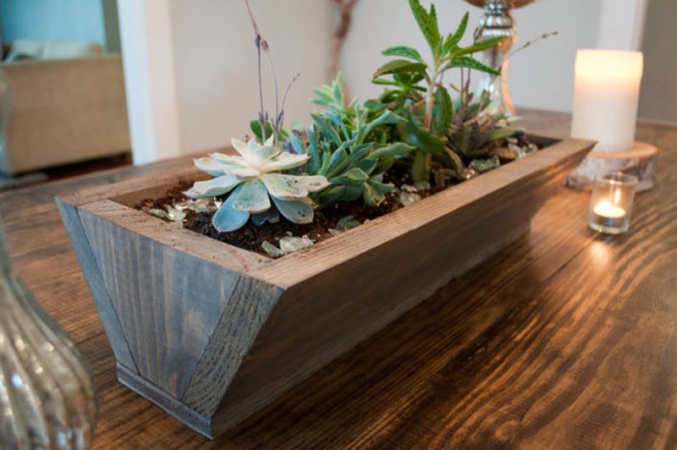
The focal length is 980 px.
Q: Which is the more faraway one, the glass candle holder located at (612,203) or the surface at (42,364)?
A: glass candle holder located at (612,203)
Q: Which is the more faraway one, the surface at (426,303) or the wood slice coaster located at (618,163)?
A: wood slice coaster located at (618,163)
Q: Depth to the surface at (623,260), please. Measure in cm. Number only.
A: 101.0
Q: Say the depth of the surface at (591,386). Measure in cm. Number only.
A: 78.3
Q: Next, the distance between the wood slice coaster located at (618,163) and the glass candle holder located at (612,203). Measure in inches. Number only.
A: 5.9
